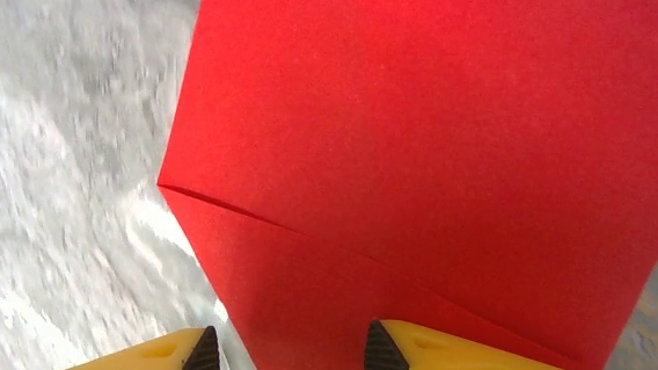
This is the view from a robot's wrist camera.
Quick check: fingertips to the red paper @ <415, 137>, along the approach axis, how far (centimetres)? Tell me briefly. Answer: About 1.2 centimetres, forward only.
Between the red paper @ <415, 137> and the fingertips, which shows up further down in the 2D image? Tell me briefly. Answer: The fingertips are further down in the 2D image.
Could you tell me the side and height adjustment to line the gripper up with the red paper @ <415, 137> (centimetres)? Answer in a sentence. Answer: The offset is 2.3 centimetres right and 4.1 centimetres up.
